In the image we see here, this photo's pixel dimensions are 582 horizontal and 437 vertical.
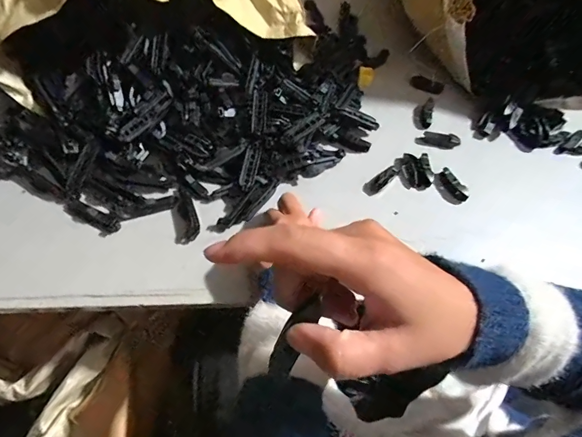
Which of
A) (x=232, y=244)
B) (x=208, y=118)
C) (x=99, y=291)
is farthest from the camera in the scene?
(x=208, y=118)

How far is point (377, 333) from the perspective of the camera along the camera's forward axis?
0.571ft

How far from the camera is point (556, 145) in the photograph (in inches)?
21.98

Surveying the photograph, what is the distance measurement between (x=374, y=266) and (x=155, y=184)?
36.4cm

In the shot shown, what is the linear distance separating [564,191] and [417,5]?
38.9cm

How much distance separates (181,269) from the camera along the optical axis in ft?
1.394

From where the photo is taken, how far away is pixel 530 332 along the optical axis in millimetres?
203

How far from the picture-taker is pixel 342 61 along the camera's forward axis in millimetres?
581

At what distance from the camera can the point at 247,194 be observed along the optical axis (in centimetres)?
46.4

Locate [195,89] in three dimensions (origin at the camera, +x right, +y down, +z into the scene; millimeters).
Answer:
(-131, -176, 510)

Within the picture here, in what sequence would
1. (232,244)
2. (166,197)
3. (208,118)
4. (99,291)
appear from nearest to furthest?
1. (232,244)
2. (99,291)
3. (166,197)
4. (208,118)

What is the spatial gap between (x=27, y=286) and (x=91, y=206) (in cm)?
10.9

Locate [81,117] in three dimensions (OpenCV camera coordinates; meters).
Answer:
(-0.269, -0.130, 0.479)

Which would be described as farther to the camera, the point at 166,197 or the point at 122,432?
the point at 122,432

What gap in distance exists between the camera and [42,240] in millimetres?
432

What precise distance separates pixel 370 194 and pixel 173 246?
0.261m

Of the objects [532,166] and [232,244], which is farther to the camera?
[532,166]

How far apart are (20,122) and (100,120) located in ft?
0.347

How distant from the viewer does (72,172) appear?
46.0 centimetres

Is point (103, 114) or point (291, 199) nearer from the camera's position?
point (291, 199)

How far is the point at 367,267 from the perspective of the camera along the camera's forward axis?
6.53 inches

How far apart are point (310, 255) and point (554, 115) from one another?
1.961 feet

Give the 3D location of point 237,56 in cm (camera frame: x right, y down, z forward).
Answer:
(-7.4, -22.4, 51.9)
